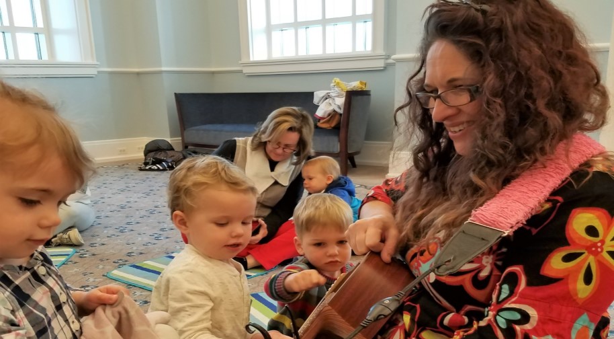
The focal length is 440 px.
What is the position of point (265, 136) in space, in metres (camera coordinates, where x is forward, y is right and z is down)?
(2.20, -0.21, -0.16)

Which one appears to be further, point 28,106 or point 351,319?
point 351,319

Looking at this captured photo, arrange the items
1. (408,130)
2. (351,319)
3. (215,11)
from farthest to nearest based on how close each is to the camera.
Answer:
1. (215,11)
2. (408,130)
3. (351,319)

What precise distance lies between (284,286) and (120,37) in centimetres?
475

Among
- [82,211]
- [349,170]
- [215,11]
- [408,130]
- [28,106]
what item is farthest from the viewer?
[215,11]

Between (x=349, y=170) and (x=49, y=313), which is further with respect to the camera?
(x=349, y=170)

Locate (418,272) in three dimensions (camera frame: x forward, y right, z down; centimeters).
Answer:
(88, 22, 20)

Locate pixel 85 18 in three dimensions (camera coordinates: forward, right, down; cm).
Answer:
(477, -237, -162)

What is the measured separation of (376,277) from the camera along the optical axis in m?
0.93

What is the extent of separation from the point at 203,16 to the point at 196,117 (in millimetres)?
1285

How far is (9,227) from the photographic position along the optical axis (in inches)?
25.2

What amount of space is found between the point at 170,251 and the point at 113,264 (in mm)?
275

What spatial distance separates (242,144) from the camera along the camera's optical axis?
2.31 metres

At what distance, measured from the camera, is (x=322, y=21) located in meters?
4.79

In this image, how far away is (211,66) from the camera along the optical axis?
18.1ft

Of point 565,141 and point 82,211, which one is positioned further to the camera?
point 82,211

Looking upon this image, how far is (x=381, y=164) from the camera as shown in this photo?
177 inches

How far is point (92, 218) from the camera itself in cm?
270

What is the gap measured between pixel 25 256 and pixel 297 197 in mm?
1798

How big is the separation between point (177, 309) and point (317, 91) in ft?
12.7

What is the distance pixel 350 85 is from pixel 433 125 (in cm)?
324

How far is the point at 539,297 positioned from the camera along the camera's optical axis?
2.16 ft

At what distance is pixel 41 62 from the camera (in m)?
4.52
